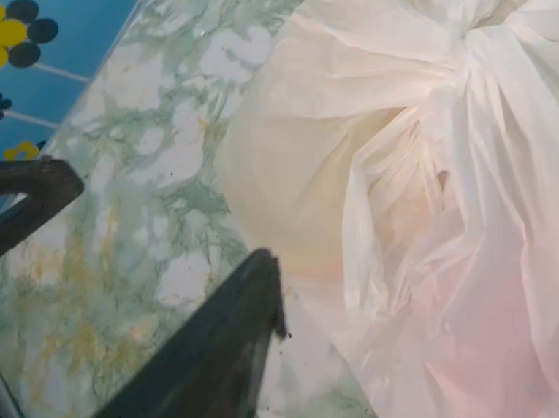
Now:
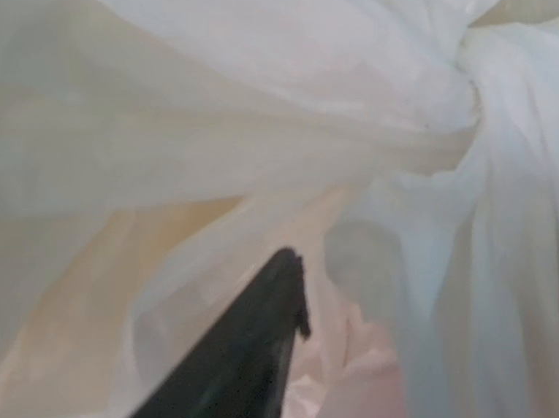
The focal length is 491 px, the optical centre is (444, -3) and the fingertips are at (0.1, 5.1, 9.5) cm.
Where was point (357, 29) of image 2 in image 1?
[421, 28]
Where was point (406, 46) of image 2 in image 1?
[438, 31]
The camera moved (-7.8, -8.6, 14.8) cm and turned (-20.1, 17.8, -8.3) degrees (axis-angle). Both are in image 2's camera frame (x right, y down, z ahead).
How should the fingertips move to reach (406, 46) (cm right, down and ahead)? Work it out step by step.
Match in image 1: (438, 31)
Lens distortion: small
With the camera's turn undone = (438, 31) rotated by (20.1, -17.8, 8.3) degrees = (283, -162)
Shift in y = -162 - 46 = -208 px
Pixels from centre = -162 - (-3) = -159 px
Depth = (focal length * move down - pixels from centre * move ahead) / shift = (491 * (-8.6) - (-159) * 14.8) / (-208) = (-4222.6 - (-2353.2)) / (-208) = -1869.4 / (-208) = 9.0 cm
Right of the camera = (x - centre x) * depth / focal length = (406 - 444) * 9.0 / 491 = -0.7 cm
Down from the camera = (y - centre y) * depth / focal length = (46 - (-3)) * 9.0 / 491 = 0.9 cm
From the fingertips = (right, down, depth) - fingertips = (-0.7, 0.9, 9.0) - (0.1, 5.1, 9.5) = (-0.8, -4.2, -0.5) cm
Is that point where the fingertips would close? no
